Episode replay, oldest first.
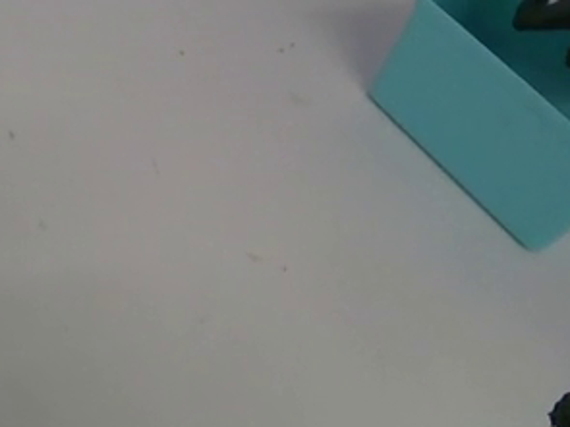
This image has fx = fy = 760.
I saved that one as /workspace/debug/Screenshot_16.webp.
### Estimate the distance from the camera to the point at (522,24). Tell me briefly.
42.2 centimetres.

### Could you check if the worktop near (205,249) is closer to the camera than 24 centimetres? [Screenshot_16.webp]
No

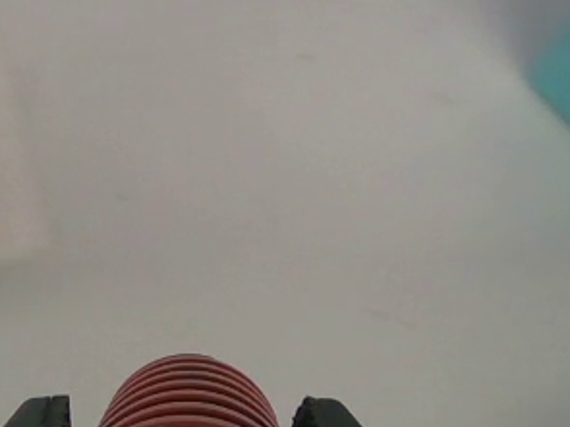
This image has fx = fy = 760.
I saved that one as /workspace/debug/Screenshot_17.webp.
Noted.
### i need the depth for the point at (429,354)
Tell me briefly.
32.7 centimetres.

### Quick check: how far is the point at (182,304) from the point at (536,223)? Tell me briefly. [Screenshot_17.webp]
Around 17.2 centimetres, point to point.

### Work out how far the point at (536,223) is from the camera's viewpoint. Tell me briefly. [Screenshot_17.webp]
Estimated at 36.9 centimetres.

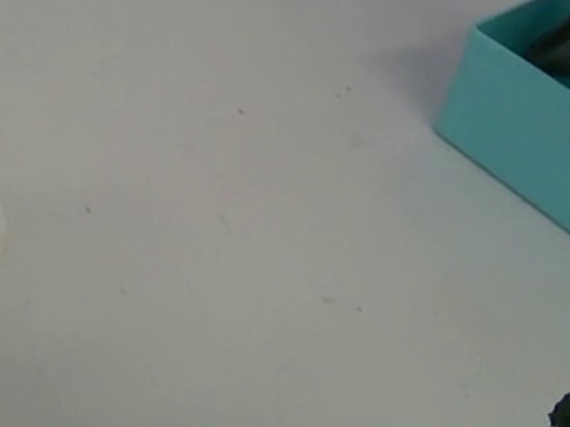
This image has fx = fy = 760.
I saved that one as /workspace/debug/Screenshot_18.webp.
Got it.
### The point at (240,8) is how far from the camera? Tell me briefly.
Maybe 50.0 centimetres.

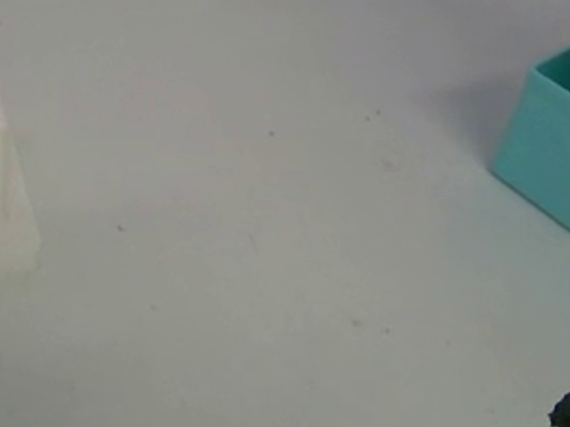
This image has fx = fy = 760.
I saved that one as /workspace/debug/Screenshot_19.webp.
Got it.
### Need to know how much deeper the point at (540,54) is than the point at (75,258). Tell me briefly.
Just about 25.4 centimetres.

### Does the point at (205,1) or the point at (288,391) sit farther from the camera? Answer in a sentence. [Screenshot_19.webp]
The point at (205,1) is further away.

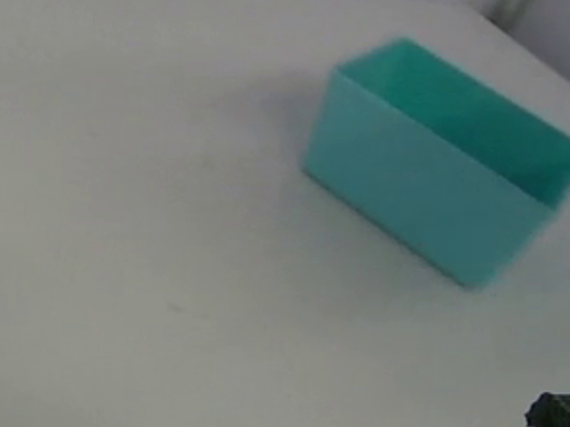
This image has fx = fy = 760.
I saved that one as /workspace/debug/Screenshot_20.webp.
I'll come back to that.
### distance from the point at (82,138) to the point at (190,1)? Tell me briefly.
roughly 23.6 centimetres

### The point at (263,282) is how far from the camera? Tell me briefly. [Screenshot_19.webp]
About 34.9 centimetres from the camera.

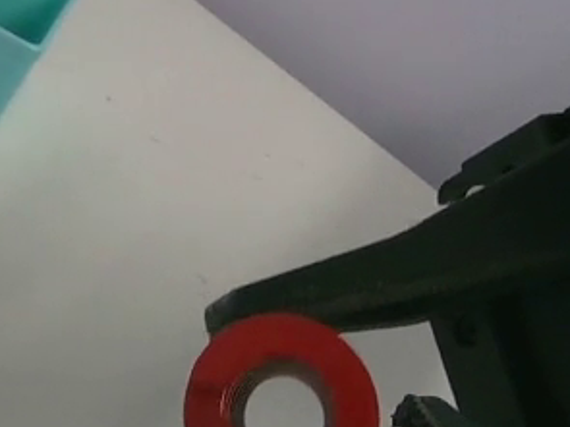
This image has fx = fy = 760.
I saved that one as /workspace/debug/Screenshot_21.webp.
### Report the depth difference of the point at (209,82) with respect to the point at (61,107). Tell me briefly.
Something like 14.6 centimetres.

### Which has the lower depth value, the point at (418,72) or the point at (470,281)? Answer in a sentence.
That would be the point at (470,281).

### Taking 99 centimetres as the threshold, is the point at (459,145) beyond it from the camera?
No

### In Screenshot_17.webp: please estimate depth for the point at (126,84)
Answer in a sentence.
The point at (126,84) sits about 34.1 centimetres away.

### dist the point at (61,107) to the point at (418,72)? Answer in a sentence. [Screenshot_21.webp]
It comes to 37.6 centimetres.

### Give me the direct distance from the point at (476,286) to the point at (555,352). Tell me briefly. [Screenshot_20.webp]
Roughly 5.3 centimetres.

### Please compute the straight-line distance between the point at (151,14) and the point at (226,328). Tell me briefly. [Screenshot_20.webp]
About 30.4 centimetres.

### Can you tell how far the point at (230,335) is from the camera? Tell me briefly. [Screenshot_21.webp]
About 12.1 centimetres.

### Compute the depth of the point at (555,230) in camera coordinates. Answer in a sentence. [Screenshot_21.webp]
Its depth is about 13.9 centimetres.

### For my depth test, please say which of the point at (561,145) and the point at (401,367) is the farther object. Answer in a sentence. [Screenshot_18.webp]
The more distant is the point at (561,145).

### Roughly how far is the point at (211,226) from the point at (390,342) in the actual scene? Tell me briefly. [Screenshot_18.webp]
roughly 9.5 centimetres

